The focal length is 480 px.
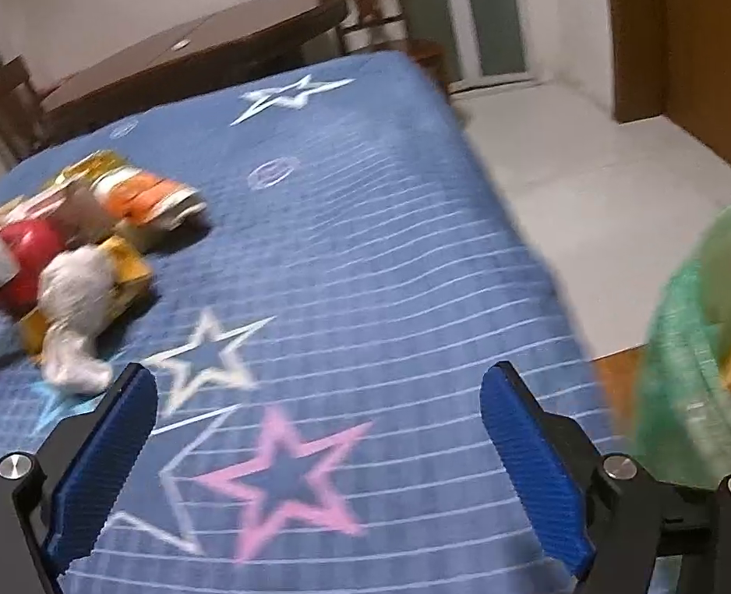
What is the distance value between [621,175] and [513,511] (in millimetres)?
1891

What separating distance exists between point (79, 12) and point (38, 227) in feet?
8.03

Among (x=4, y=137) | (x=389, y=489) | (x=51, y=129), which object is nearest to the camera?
(x=389, y=489)

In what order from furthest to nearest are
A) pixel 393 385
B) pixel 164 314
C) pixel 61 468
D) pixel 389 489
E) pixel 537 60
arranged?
pixel 537 60 → pixel 164 314 → pixel 393 385 → pixel 389 489 → pixel 61 468

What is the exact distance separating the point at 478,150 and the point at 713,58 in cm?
118.1

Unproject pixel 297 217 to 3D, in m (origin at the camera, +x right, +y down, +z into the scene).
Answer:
(-0.050, -0.058, 0.346)

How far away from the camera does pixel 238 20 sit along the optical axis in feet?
4.60

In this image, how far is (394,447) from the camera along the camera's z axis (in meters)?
0.20

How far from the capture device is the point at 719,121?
1.50m

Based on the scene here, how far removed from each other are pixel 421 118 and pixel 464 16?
7.434ft

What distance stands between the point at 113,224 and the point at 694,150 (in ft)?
7.20

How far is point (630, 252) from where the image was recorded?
1386 millimetres

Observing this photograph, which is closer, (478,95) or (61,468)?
(61,468)

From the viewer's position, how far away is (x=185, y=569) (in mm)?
162

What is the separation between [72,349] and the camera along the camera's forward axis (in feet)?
0.81

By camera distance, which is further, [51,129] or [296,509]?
[51,129]

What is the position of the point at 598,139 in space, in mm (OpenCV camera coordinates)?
(1071, -676, 1898)

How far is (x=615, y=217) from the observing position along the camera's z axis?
1.52 m

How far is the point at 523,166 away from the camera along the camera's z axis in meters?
1.87

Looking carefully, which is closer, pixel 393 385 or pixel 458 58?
pixel 393 385

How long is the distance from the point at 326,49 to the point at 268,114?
1.87 metres

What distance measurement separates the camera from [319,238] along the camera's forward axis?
0.32 metres

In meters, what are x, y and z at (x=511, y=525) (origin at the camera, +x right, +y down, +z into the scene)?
(0.054, 0.085, 0.156)
